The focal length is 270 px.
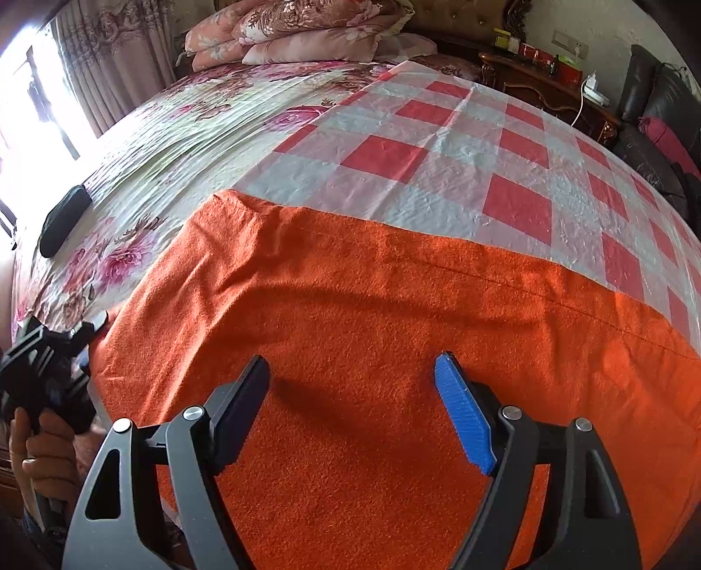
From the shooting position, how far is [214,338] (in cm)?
13.2

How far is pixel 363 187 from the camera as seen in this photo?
0.606ft

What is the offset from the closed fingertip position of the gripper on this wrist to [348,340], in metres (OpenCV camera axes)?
(-0.002, -0.014, -0.001)

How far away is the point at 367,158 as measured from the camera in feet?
0.66

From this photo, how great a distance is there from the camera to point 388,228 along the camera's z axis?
0.514 ft

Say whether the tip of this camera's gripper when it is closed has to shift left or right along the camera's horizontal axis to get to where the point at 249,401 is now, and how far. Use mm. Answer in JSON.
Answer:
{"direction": "left", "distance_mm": 39}

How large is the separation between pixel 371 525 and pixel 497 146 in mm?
305

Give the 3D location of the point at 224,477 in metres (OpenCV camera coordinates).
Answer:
(-0.062, 0.091, 0.099)

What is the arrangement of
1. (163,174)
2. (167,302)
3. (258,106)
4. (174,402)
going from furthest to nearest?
(258,106) > (163,174) > (167,302) > (174,402)

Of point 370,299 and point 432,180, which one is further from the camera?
point 432,180

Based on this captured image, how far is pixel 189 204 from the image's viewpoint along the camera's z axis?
15.22 inches

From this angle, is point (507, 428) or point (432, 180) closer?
point (507, 428)

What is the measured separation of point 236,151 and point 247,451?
52.3 cm

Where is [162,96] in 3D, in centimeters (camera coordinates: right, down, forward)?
(-105.1, -109.0, 91.9)

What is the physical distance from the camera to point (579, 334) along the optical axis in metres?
0.11

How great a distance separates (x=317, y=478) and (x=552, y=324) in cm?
14.2

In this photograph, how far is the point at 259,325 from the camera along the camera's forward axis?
13.5 cm

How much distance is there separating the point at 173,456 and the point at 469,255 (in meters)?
0.16

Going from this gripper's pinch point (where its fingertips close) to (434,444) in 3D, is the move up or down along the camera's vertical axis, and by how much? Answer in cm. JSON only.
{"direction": "down", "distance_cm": 3.1}

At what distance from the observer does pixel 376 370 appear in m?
0.12

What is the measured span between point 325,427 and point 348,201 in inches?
5.54

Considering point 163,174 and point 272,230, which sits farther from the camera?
point 163,174

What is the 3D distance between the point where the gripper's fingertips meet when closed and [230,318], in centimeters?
7.1

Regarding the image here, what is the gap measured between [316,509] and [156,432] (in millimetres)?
76

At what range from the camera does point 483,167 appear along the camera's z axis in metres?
0.19

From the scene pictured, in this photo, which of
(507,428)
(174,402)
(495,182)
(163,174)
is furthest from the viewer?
(163,174)

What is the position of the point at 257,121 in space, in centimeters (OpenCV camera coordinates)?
(-21.5, -38.9, 50.2)
